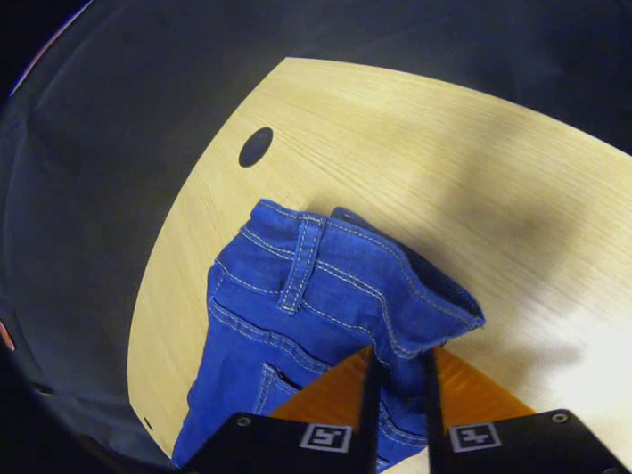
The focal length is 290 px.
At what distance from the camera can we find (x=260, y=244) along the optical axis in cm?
20.8

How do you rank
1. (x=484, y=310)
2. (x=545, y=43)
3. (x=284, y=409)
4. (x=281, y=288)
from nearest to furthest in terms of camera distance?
(x=284, y=409) → (x=484, y=310) → (x=281, y=288) → (x=545, y=43)

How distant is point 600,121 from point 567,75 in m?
0.150

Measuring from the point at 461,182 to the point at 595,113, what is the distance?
57.9cm

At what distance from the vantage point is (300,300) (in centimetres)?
19.0

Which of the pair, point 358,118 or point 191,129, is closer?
point 358,118

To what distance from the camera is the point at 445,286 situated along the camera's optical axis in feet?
0.478

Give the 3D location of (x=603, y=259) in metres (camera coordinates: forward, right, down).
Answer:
(0.095, 0.151, 0.016)

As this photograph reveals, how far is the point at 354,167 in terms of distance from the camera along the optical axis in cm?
22.1

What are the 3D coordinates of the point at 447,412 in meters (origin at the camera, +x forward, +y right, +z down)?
(0.074, 0.040, 0.071)

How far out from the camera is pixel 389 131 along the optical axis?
211mm

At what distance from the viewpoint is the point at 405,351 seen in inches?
4.97

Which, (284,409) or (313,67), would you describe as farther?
(313,67)

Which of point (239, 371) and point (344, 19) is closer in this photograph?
point (239, 371)

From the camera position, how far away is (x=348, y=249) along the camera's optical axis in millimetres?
174

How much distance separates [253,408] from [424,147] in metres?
0.267

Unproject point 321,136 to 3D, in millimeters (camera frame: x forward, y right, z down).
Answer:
(259, 1, -108)

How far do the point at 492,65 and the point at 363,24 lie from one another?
0.263m

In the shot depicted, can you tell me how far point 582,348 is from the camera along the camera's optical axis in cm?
9.0

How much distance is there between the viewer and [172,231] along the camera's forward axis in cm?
42.0

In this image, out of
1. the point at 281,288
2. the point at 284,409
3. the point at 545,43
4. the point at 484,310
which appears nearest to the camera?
the point at 284,409

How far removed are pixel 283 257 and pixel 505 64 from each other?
55.4 centimetres

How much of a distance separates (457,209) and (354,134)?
0.124 metres
